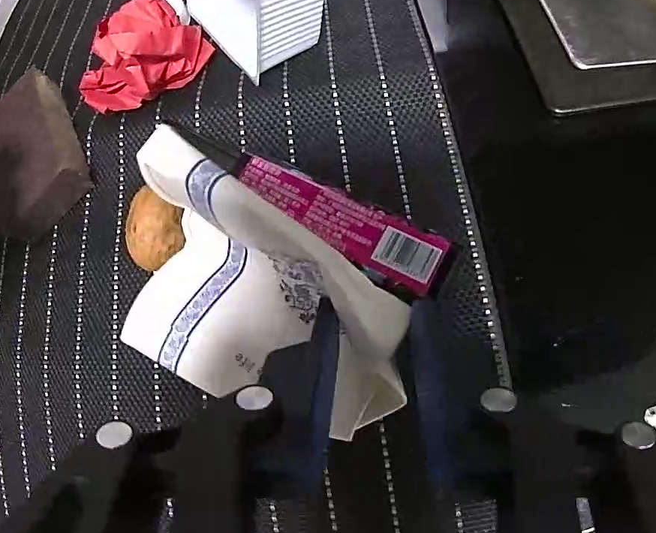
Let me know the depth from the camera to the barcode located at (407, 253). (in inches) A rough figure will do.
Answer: Roughly 5 inches
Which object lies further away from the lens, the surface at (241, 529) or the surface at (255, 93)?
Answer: The surface at (255, 93)
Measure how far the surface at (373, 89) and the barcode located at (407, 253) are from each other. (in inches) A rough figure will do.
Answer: Roughly 3 inches
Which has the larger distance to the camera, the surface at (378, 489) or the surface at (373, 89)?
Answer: The surface at (373, 89)
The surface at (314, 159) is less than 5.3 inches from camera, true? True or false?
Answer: False
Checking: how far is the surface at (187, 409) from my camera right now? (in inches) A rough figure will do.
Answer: Roughly 6 inches
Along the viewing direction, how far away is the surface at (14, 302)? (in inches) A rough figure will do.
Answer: Roughly 7 inches
